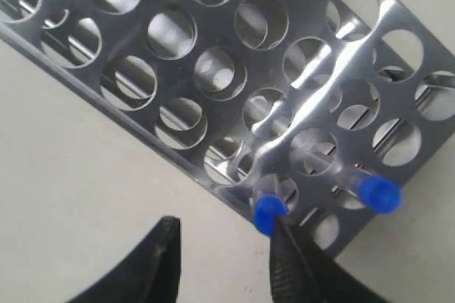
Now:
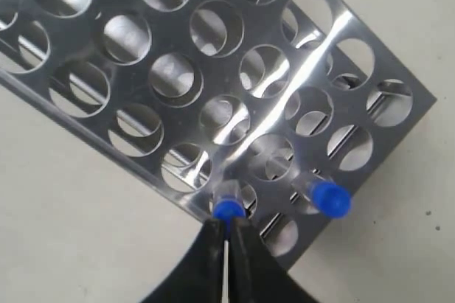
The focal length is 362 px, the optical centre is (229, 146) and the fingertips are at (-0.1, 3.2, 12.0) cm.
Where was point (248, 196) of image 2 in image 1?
[286, 189]
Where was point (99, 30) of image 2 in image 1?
[146, 27]
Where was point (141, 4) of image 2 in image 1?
out of view
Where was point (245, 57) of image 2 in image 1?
[289, 49]
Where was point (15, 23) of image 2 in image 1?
[65, 22]
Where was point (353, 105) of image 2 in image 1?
[401, 97]
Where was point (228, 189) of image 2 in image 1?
[267, 183]
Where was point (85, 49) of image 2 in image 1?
[131, 45]
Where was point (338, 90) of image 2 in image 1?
[385, 82]
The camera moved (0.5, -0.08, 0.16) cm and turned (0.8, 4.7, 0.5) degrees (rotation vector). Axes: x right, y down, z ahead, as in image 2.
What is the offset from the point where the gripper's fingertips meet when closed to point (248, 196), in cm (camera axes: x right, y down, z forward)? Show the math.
In image 1: (286, 189)
Lens distortion: small
With the camera's turn undone = (286, 189) rotated by (-0.8, -4.7, -0.5) degrees = (256, 193)
Disparity in x = 256 - 248 = 8 px, too small to triangulate
Depth by eye ~ 16.2 cm
Right of the camera = (x - centre x) * depth / focal length = (248 - 229) * 16.2 / 362 = 0.9 cm
Down from the camera = (y - centre y) * depth / focal length = (196 - 146) * 16.2 / 362 = 2.2 cm
From the fingertips = (right, down, depth) - fingertips = (0.9, 2.2, 16.2) - (-0.1, 3.2, 12.0) = (1.0, -1.0, 4.2) cm
Would the fingertips close on that exact spot? no
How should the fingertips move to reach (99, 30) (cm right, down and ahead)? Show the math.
In image 1: (146, 27)
Lens distortion: small, but the parallax is too slight for a reliable depth
Depth by eye ~ 13.6 cm
Right of the camera = (x - centre x) * depth / focal length = (99 - 229) * 13.6 / 362 = -4.9 cm
Down from the camera = (y - centre y) * depth / focal length = (30 - 146) * 13.6 / 362 = -4.4 cm
From the fingertips = (right, down, depth) - fingertips = (-4.9, -4.4, 13.6) - (-0.1, 3.2, 12.0) = (-4.8, -7.6, 1.6) cm
Would the fingertips close on that exact spot? no
